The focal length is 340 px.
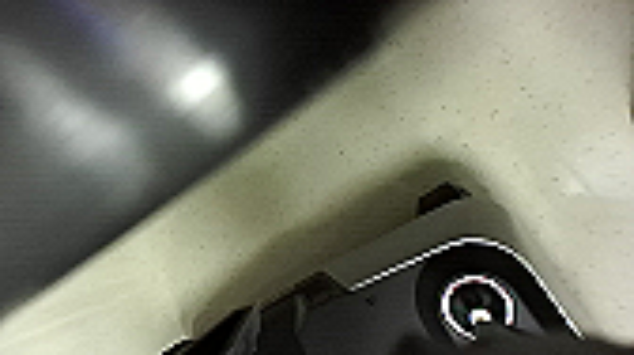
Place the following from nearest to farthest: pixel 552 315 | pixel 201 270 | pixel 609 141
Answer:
pixel 552 315, pixel 609 141, pixel 201 270

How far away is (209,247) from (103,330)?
0.39 m

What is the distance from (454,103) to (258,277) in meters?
0.47

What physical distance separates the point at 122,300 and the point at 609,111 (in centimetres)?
98.9

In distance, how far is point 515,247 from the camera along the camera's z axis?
0.28 metres

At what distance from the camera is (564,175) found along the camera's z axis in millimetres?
489

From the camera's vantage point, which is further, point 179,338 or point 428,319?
point 179,338

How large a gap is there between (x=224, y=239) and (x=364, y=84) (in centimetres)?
40.5

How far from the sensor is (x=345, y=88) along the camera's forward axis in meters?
0.59

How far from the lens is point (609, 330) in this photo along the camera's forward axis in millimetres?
478

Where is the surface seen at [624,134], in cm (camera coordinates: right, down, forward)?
(42.1, -5.9, 46.4)

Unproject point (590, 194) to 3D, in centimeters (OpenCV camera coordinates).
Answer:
(38.7, 2.4, 48.0)

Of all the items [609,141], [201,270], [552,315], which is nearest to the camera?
[552,315]

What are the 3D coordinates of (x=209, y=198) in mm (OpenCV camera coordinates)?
(-218, 43, 696)

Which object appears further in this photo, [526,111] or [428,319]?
[526,111]

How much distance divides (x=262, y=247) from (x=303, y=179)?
0.16m

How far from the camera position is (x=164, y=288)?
0.75 m

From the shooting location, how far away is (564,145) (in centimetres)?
48.8

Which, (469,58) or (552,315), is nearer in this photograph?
(552,315)

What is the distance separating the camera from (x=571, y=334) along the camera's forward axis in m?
0.25

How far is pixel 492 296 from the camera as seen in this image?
27.3 centimetres

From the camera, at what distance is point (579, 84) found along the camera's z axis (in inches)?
18.89

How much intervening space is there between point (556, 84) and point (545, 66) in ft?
0.10
